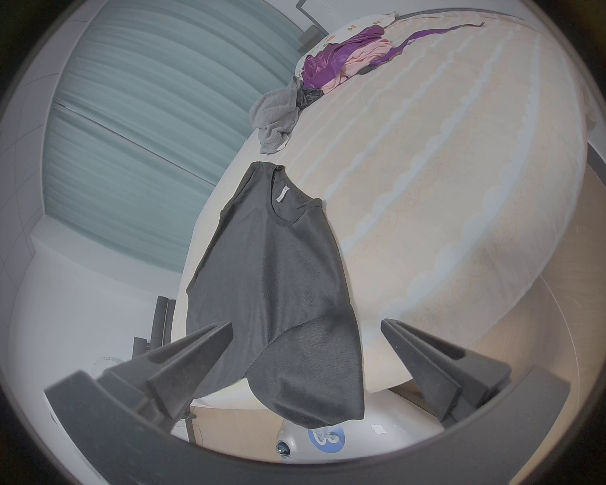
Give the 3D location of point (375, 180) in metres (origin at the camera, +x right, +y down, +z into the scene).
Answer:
(0.079, -0.066, 0.161)

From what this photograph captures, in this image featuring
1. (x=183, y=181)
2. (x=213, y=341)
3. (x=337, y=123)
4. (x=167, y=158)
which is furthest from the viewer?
(x=183, y=181)

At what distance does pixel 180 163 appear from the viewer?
50.28 inches

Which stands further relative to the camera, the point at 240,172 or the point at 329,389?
the point at 240,172

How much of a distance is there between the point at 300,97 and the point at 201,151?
1.349 m

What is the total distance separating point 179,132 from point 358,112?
5.491ft

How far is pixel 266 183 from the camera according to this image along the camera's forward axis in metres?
0.356

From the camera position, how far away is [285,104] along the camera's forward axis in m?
0.403

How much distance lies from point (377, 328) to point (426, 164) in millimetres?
152

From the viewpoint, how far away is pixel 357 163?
0.618 ft

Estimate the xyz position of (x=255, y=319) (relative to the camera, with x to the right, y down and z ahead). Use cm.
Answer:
(-6.5, 10.7, 21.0)

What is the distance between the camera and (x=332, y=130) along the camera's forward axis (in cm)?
26.1

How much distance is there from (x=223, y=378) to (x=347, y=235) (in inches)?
12.02

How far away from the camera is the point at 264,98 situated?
1.298 ft

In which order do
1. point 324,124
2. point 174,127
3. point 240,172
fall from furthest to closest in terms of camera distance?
point 174,127 → point 240,172 → point 324,124

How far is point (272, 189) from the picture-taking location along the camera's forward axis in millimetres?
326

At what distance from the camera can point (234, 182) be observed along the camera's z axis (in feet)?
2.168

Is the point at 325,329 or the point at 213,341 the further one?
the point at 325,329

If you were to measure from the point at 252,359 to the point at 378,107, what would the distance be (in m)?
0.410

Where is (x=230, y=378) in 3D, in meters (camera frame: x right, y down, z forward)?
(-0.114, 0.216, 0.202)

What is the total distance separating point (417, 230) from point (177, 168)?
192.0cm

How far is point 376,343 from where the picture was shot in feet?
0.352

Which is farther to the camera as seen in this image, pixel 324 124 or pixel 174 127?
pixel 174 127
